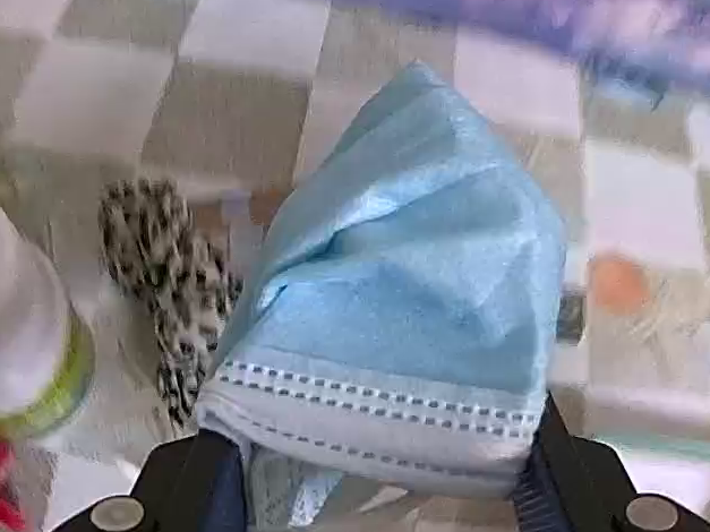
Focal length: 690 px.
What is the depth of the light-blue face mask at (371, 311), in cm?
11.0
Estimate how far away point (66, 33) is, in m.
0.310
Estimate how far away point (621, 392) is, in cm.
27.3
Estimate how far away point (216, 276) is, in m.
0.214
